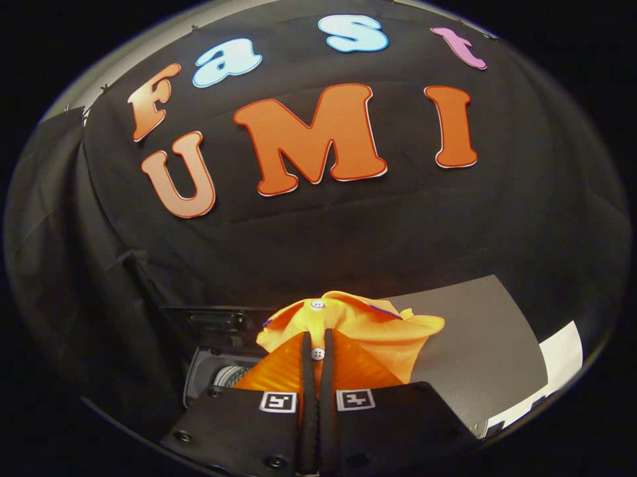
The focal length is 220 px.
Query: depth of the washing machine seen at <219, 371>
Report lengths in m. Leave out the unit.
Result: 0.569
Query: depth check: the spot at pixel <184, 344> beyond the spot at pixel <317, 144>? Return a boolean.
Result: True
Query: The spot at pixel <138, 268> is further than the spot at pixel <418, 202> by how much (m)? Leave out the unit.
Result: 0.100
